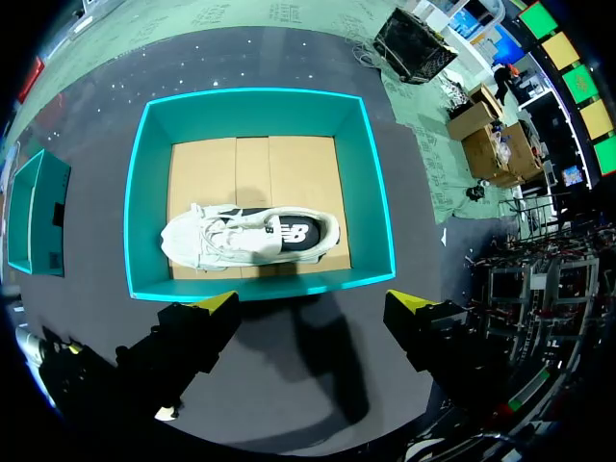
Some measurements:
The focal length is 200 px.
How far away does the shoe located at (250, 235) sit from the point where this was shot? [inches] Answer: 10.7 inches
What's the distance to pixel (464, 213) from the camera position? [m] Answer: 1.580 meters
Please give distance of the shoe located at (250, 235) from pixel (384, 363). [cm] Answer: 43.1 centimeters
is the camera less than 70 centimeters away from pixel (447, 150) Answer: nope
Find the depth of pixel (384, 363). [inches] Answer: 15.1 inches
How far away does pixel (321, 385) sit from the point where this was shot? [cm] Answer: 34.1 centimeters
